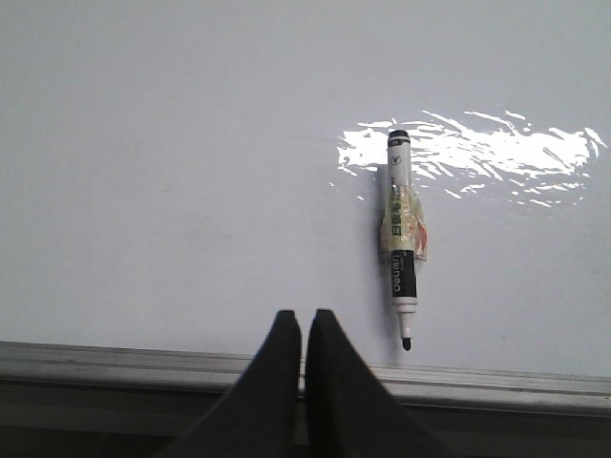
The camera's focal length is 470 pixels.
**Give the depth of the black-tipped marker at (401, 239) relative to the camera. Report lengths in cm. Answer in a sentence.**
The range from the camera to the black-tipped marker at (401, 239) is 28.6 centimeters.

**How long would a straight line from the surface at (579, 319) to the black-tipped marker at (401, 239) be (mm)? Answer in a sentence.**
The surface at (579, 319) and the black-tipped marker at (401, 239) are 125 millimeters apart.

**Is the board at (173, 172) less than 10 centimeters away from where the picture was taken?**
no

